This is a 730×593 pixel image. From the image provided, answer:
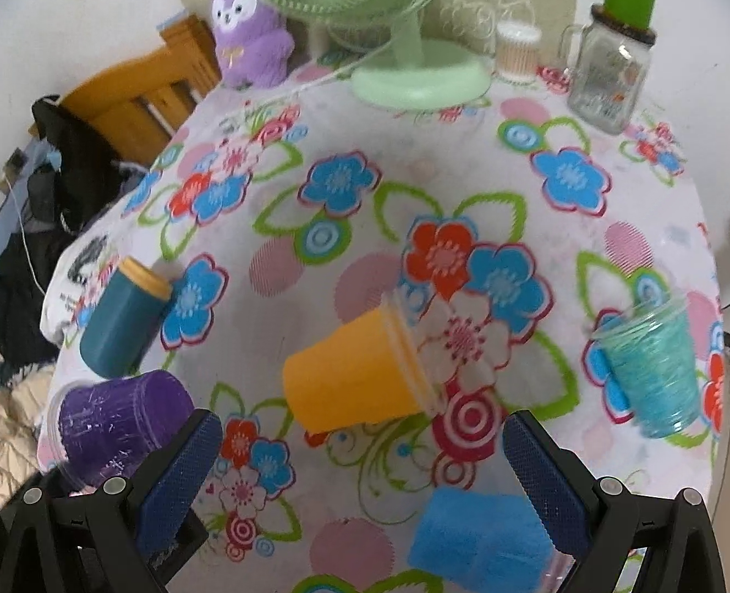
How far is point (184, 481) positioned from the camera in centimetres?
7.6

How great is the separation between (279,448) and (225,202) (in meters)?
0.256

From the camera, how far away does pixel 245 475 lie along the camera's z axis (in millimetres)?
218

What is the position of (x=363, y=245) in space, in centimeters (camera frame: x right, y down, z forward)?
(-0.1, -4.2, 27.6)

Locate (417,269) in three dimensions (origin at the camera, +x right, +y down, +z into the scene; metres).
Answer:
(0.040, -0.021, 0.258)

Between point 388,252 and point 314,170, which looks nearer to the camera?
point 388,252

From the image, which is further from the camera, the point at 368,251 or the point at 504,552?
the point at 368,251

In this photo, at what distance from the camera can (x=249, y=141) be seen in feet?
1.220

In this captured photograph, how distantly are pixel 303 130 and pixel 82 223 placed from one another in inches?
32.47

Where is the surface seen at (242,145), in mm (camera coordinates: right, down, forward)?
(-150, -189, 371)

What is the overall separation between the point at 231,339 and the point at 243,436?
81mm

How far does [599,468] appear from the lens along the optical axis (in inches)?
6.73

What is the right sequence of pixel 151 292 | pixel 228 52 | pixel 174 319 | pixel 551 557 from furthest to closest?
pixel 228 52, pixel 174 319, pixel 151 292, pixel 551 557

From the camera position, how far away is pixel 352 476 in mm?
206

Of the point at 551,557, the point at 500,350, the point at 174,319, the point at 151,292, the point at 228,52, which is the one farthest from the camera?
the point at 228,52

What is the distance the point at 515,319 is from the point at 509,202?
0.107m

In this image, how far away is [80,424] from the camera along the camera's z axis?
0.124 meters

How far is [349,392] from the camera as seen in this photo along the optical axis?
0.176 m

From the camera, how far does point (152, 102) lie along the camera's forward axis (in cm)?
56.7

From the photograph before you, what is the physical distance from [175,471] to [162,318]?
26.5 centimetres

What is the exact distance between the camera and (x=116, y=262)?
13.52 inches

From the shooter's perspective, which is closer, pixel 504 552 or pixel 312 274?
pixel 504 552

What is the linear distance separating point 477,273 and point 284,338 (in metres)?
0.156
